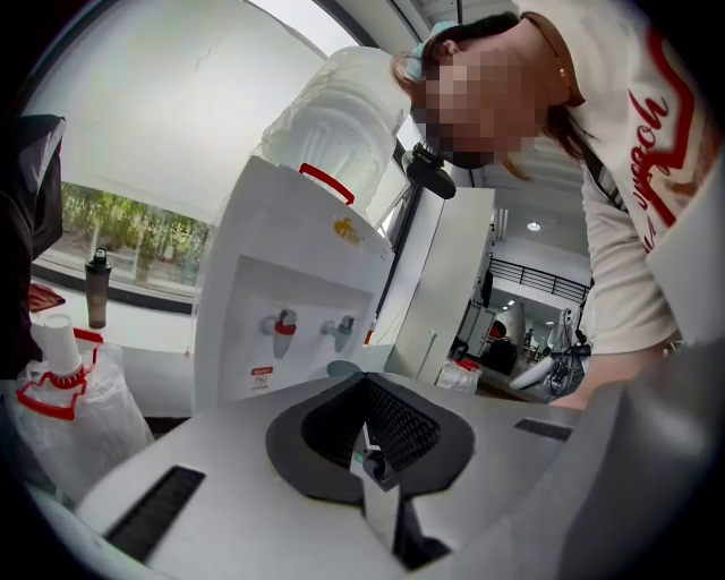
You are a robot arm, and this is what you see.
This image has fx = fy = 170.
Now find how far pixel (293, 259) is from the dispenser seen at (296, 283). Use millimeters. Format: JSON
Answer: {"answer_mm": 32}
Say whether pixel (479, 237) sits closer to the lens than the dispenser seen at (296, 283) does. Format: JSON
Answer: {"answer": false}
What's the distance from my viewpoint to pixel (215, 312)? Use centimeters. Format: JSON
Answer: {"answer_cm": 13.6}
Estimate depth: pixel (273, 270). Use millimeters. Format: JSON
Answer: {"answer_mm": 171}
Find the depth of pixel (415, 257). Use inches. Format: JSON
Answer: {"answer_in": 55.5}
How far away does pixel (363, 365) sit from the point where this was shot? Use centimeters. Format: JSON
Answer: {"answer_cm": 109.5}
